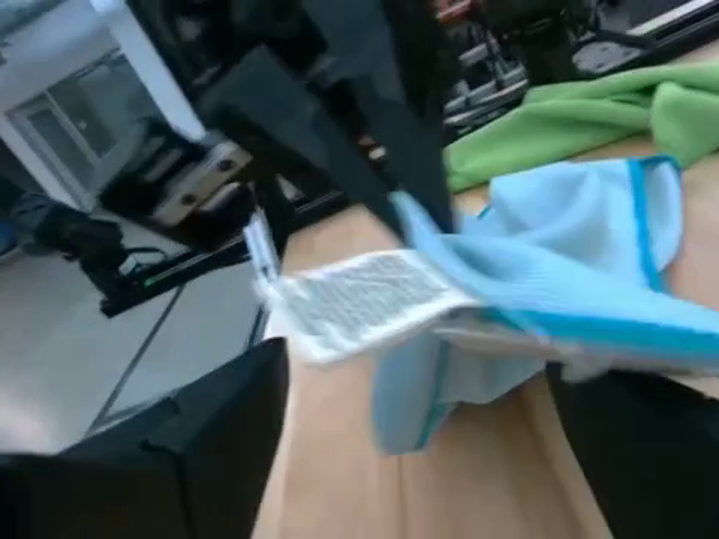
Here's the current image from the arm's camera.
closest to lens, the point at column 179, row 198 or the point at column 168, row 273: the point at column 179, row 198
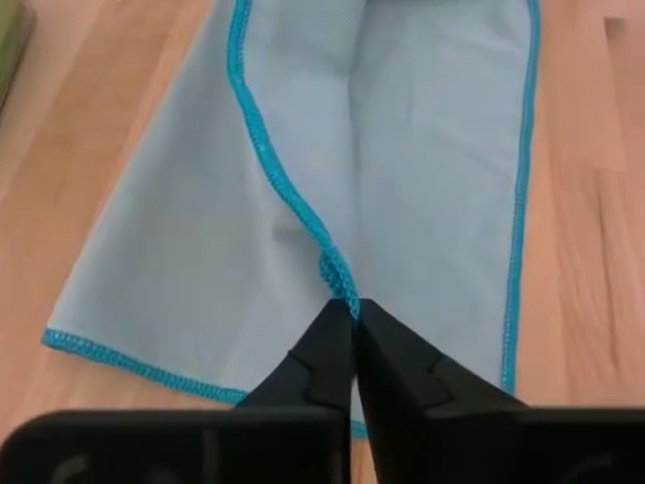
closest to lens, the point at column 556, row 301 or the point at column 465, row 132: the point at column 556, row 301
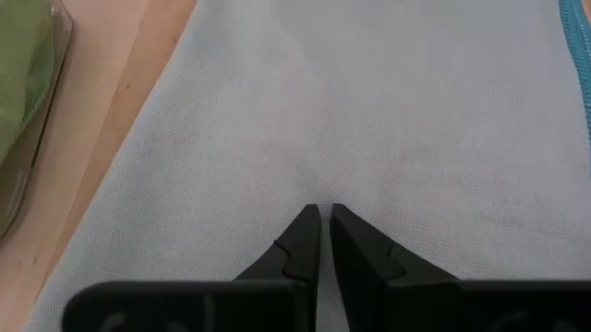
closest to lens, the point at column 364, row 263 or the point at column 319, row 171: the point at column 364, row 263
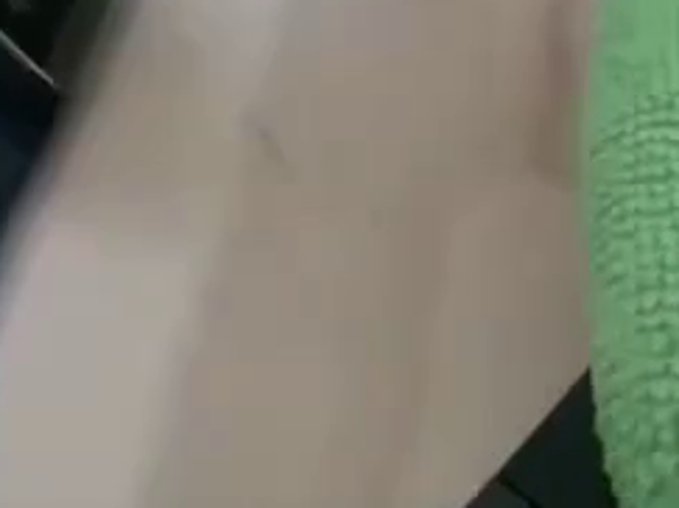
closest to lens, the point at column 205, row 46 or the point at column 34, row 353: the point at column 34, row 353
